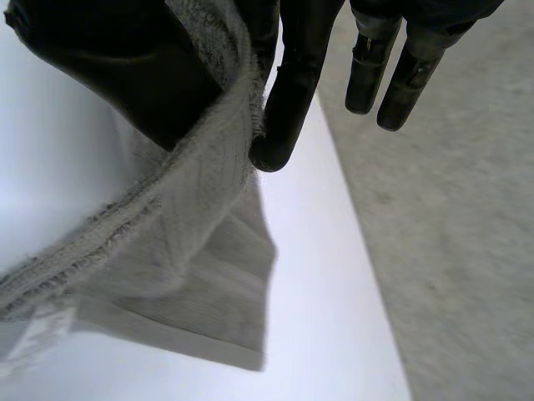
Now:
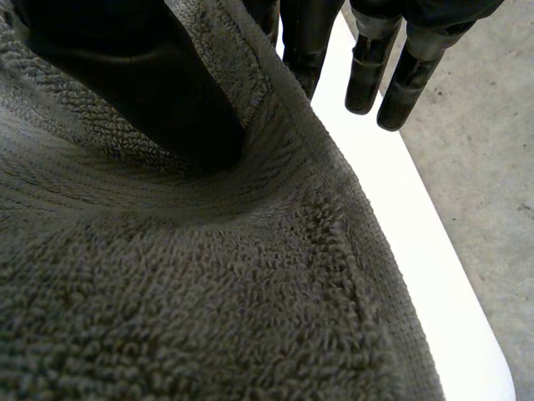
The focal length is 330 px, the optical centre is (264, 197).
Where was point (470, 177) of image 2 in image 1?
[400, 260]
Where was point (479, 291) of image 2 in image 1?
[398, 343]
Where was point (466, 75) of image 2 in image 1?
[404, 189]
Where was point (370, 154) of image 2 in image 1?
[330, 239]
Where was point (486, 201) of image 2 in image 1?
[408, 279]
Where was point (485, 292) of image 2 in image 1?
[402, 345]
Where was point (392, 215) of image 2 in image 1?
[339, 283]
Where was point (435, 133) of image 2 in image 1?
[380, 224]
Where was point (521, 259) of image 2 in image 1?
[427, 323]
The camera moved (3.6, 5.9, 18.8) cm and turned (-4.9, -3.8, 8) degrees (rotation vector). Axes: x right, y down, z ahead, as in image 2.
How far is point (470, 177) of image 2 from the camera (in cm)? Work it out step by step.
Same point in image 1: (400, 260)
Lens distortion: small
Without the rotation = (400, 260) rotated by (4.9, 3.8, -8) degrees = (430, 211)
Shift in x = 430 - 470 = -40 px
Pixels from centre = 430 - 264 = 166 px
Depth = (focal length * move right - pixels from centre * move ahead) / shift = (330 * 3.6 - 166 * 18.8) / (-40) = (1188 - 3120.8) / (-40) = -1932.8 / (-40) = 48.3 cm
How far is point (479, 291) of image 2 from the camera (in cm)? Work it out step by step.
Same point in image 1: (398, 343)
Lens distortion: small
Without the rotation = (398, 343) rotated by (4.9, 3.8, -8) degrees = (437, 293)
Shift in x = 437 - 479 = -42 px
Pixels from centre = 437 - 264 = 173 px
Depth = (focal length * move right - pixels from centre * move ahead) / shift = (330 * 3.6 - 173 * 18.8) / (-42) = (1188 - 3252.4) / (-42) = -2064.4 / (-42) = 49.2 cm
